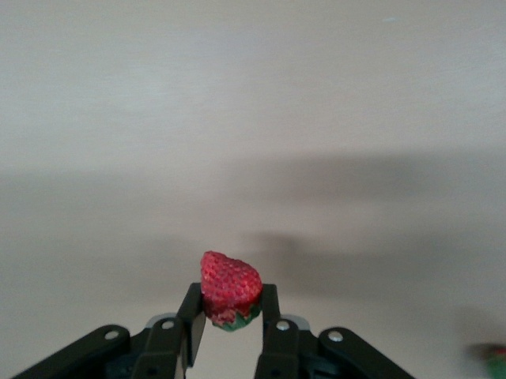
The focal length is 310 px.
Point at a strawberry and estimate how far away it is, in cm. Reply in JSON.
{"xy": [231, 284], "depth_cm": 14.2}
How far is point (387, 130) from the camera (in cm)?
19.9
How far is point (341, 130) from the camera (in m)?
0.202
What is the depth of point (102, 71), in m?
0.212
